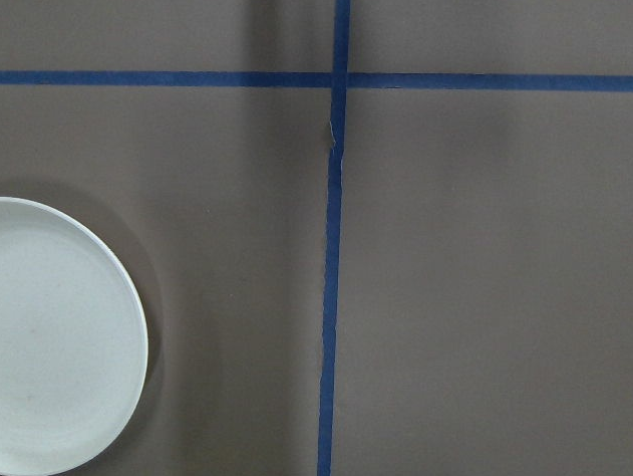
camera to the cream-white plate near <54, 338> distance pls 35.0 cm
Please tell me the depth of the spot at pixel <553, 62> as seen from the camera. 30.0 cm
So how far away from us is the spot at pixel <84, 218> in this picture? 34.2 cm
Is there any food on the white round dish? No, the part of the dish in view is empty.
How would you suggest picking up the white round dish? Grip it gently by the rim.
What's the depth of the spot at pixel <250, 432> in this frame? 34.6 cm
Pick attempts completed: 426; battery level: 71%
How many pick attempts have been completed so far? 426 pick attempts have been completed.
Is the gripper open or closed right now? I can't tell, because no gripper fingers are visible in this photo.
